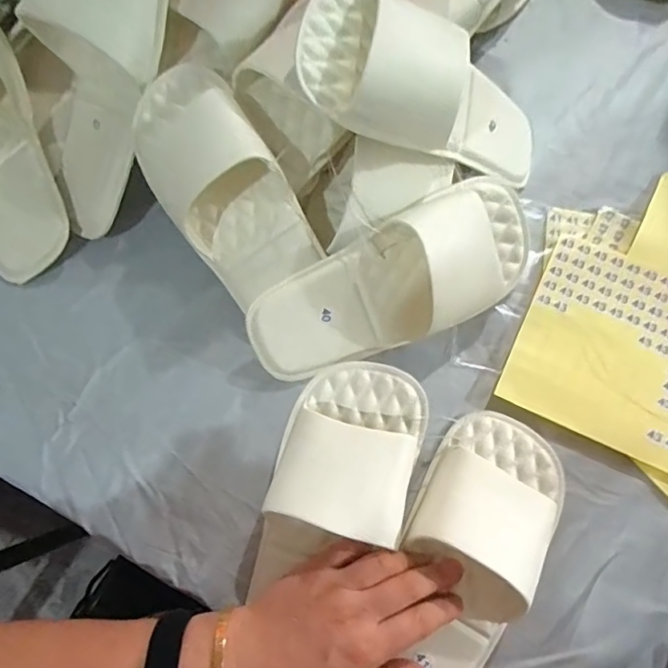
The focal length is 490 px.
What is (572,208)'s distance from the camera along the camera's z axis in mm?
445

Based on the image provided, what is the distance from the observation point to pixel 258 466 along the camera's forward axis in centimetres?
37.7

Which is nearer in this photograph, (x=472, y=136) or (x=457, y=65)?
(x=457, y=65)

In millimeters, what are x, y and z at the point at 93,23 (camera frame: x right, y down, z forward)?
(-180, -229, 397)

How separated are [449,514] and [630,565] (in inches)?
5.67

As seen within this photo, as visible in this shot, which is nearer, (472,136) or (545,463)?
(545,463)

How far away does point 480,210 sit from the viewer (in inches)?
14.45

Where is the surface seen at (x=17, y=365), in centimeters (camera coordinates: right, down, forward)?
(-27.9, 3.0, 43.3)

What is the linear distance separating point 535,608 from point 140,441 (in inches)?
12.54

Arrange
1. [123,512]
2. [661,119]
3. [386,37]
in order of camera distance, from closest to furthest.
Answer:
[386,37], [123,512], [661,119]

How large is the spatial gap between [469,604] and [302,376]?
0.675 ft

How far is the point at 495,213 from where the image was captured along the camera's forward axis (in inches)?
15.70

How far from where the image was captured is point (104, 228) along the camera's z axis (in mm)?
437

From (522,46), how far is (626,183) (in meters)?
0.175

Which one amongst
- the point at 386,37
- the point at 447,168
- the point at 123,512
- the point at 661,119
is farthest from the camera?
the point at 661,119

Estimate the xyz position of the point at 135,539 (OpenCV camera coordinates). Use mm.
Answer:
(-152, 158, 362)

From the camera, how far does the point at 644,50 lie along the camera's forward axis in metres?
0.506

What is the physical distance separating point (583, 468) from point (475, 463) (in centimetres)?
8.5

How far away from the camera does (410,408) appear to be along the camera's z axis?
354mm

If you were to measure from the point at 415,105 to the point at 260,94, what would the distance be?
0.134m

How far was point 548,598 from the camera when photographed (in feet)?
1.096

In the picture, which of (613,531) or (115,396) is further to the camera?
(115,396)

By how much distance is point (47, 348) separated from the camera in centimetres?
43.0
